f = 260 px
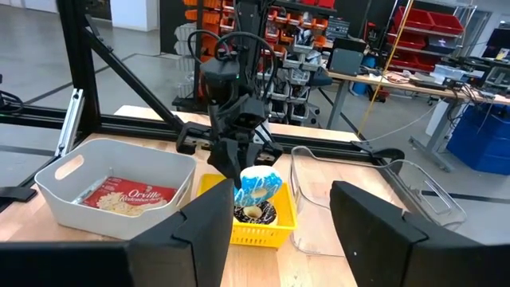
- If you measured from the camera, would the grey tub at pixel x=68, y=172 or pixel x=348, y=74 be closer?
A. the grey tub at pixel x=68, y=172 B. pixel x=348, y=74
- A
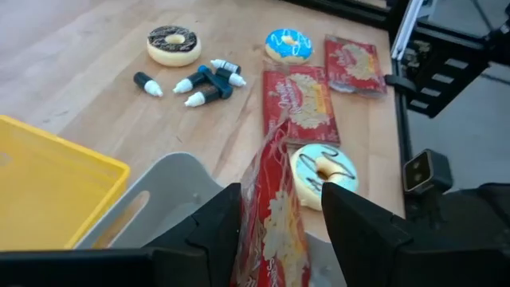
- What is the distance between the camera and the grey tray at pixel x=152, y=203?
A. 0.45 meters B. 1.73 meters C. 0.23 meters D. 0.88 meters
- C
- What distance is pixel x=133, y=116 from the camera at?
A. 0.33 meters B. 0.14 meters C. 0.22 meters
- A
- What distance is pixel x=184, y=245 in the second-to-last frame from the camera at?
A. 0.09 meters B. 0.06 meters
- B
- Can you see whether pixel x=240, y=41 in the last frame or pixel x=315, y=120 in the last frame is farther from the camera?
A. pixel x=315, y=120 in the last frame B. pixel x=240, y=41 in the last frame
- B
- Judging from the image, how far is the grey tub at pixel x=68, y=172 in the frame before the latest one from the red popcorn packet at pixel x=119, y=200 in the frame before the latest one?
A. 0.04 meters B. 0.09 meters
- B
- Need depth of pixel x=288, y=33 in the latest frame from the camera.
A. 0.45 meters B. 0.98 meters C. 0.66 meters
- A
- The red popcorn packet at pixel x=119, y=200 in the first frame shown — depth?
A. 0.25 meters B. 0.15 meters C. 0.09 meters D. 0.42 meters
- D
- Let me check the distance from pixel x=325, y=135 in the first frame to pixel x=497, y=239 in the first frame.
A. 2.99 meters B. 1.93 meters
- B
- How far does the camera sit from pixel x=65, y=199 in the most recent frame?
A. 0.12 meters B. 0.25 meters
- B
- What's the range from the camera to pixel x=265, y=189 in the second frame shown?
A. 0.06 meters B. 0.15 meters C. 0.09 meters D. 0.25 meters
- C
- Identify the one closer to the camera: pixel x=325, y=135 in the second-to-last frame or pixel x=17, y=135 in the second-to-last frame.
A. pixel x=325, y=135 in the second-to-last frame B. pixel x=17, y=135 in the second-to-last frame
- A
